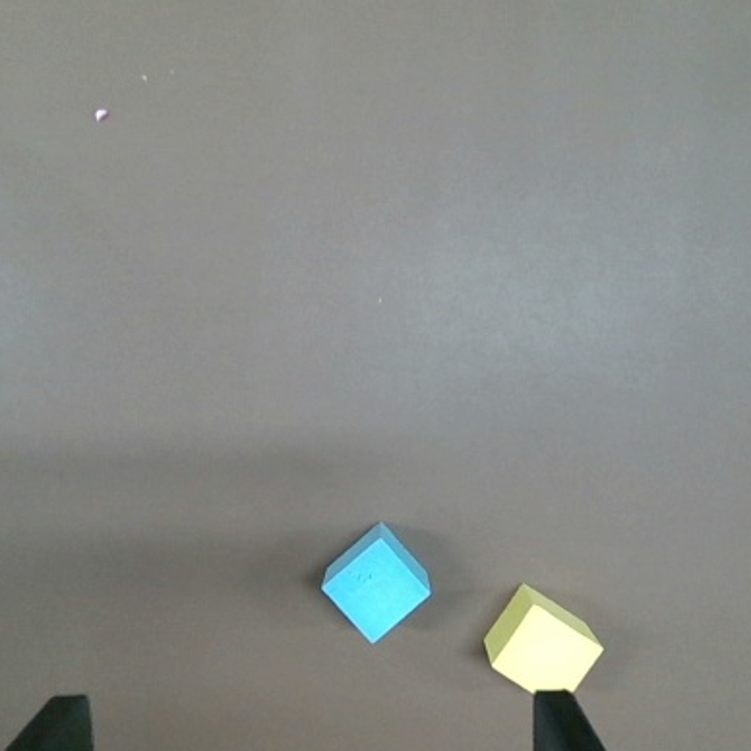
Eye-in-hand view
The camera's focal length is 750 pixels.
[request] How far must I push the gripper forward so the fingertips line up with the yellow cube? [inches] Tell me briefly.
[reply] 15.2 in in the pointing direction.
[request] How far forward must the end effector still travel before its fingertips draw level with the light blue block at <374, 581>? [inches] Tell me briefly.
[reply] The light blue block at <374, 581> is 15.6 in ahead.
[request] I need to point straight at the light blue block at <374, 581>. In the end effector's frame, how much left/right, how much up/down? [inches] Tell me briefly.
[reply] You'd move 0.9 in right and 4.1 in down.
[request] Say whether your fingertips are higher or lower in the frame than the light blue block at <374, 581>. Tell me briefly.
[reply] In the frame, the fingertips appear lower than the light blue block at <374, 581>.
